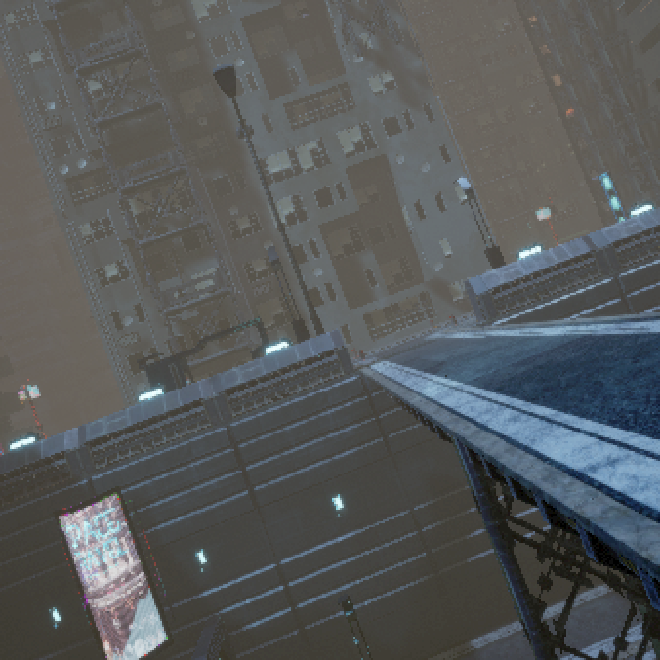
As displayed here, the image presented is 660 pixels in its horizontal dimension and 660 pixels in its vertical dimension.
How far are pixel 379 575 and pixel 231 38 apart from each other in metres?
34.3

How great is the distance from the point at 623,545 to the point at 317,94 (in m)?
41.6

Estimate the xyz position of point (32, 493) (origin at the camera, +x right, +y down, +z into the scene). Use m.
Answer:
(-12.21, 6.61, 26.67)

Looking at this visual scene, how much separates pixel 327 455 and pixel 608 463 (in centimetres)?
2189

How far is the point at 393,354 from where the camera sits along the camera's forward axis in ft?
94.2

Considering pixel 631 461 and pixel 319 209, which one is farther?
pixel 319 209

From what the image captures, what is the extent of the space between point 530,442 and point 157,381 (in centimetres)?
2463

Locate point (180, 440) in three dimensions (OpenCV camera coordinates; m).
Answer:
(-6.23, 4.54, 26.89)

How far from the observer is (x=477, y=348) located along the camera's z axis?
17.7m

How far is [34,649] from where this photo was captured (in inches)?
1042

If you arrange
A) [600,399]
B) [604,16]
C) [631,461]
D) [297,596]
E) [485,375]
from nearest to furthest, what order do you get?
[631,461] < [600,399] < [485,375] < [297,596] < [604,16]

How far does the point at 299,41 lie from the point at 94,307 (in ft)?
80.1

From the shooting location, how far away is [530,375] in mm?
10447

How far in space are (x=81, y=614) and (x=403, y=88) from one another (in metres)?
34.9

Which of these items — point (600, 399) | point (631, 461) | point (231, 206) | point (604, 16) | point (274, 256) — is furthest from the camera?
point (604, 16)

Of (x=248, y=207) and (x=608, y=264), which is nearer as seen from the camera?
(x=608, y=264)

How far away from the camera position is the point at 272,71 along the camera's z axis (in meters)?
42.6

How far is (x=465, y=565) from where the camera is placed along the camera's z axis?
26.6 metres

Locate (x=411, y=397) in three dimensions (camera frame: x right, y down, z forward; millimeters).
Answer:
(1715, 1358, 13074)

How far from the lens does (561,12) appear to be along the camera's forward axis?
4571cm

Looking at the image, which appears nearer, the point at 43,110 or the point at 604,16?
the point at 43,110

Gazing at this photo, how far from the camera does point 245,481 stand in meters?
26.5

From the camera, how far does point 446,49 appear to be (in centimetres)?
6660
